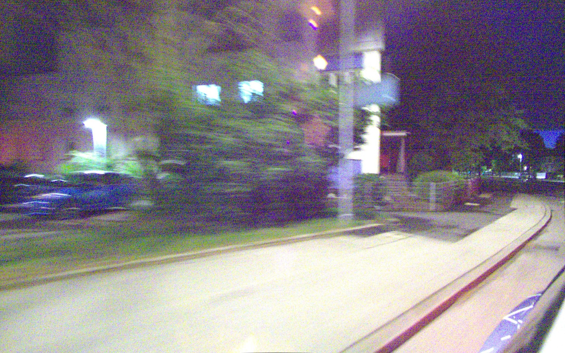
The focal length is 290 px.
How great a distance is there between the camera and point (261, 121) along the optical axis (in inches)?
287

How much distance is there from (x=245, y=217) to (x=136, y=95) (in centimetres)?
381

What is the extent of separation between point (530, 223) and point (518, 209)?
4.10 meters

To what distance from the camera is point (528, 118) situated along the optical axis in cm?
2025

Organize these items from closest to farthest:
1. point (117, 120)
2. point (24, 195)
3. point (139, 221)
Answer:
point (139, 221), point (117, 120), point (24, 195)

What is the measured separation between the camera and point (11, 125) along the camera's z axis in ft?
74.9

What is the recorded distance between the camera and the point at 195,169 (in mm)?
6211

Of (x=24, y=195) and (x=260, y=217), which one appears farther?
(x=24, y=195)

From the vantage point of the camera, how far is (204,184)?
238 inches

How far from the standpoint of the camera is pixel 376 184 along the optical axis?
42.0 feet

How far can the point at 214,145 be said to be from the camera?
6232 millimetres

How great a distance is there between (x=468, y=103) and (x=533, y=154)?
210ft

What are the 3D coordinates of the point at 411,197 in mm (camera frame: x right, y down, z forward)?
(6707, 1204, 14776)

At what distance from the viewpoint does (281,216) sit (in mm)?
7442

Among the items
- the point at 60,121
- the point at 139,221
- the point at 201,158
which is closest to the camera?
the point at 201,158

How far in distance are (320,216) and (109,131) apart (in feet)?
57.4

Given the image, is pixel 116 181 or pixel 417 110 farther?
pixel 417 110

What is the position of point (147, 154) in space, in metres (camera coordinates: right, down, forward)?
(-2.80, -0.37, 6.23)

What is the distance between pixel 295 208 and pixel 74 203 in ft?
23.9

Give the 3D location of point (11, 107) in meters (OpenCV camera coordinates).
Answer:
(-21.08, -4.97, 23.03)

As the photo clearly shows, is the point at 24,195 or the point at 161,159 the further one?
the point at 24,195

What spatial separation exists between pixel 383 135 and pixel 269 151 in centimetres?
1706

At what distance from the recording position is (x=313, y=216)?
8236 millimetres
